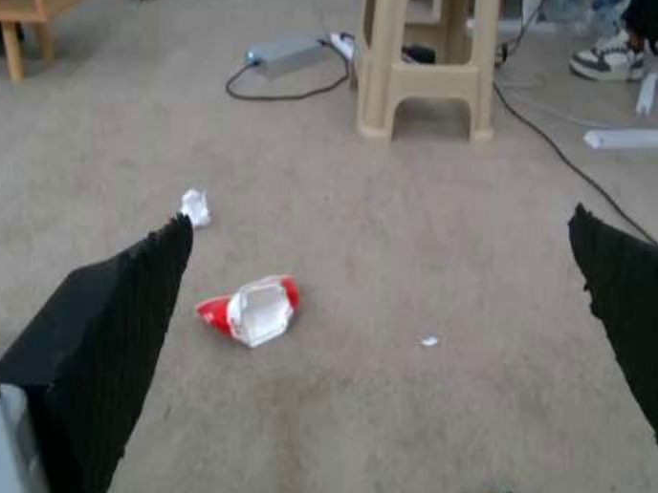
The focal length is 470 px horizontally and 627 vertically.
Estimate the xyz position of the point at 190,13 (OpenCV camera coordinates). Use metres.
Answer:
(-0.594, -0.756, 2.017)

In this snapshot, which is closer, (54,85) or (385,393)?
(385,393)

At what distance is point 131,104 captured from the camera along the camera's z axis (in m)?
1.337

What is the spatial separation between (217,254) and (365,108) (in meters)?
0.540

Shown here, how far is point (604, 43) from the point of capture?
1.636 m

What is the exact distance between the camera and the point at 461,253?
0.913 metres

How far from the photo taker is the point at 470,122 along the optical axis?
1.325 meters

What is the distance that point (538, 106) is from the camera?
1428 millimetres

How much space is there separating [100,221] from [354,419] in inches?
24.32

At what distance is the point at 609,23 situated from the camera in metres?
2.022

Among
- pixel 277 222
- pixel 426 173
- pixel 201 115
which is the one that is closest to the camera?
pixel 277 222

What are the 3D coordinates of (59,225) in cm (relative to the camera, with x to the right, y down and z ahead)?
(-53.1, -3.3, 93.8)

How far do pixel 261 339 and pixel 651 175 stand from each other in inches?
41.60

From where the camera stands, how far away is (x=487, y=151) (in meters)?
1.215

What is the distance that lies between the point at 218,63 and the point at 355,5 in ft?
3.026

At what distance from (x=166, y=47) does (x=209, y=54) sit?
0.177 metres

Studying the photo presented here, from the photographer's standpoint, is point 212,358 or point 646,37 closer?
point 212,358

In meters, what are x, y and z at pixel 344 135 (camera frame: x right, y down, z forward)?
(0.044, -0.225, 1.245)

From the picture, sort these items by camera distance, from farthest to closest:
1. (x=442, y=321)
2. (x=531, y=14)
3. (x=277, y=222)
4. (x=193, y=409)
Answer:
(x=531, y=14) → (x=277, y=222) → (x=442, y=321) → (x=193, y=409)

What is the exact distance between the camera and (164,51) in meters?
1.669

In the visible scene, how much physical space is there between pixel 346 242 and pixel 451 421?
14.20 inches

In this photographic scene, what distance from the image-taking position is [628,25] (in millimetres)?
1590

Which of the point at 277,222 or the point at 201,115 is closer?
the point at 277,222
